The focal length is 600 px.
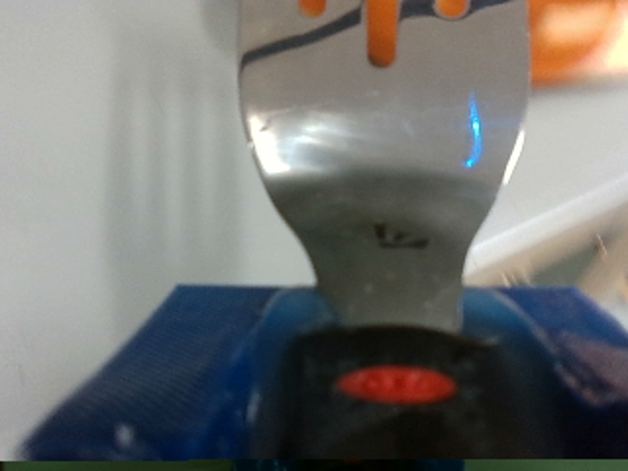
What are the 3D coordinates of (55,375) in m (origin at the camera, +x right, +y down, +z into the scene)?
(-0.070, 0.037, 0.158)

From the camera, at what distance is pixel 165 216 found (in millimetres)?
181

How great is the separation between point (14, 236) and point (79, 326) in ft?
0.110

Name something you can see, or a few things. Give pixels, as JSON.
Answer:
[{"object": "metal spatula", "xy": [383, 177]}]

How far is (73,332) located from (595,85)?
0.208m

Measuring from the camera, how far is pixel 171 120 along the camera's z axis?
0.197 m

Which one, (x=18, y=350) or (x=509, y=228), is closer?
(x=18, y=350)

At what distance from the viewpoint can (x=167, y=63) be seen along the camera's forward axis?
20.8 cm

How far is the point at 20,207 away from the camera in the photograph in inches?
6.90

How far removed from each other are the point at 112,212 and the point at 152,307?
32 mm

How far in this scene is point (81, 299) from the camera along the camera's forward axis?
0.166 meters

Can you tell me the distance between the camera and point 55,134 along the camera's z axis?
0.188 metres

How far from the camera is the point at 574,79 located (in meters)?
0.226

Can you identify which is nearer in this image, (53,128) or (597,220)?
(53,128)

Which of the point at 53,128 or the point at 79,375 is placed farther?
the point at 53,128

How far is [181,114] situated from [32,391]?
0.313ft

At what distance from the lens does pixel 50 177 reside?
0.181 m

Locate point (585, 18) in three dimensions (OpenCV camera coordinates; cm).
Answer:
(8.6, -7.1, 20.0)
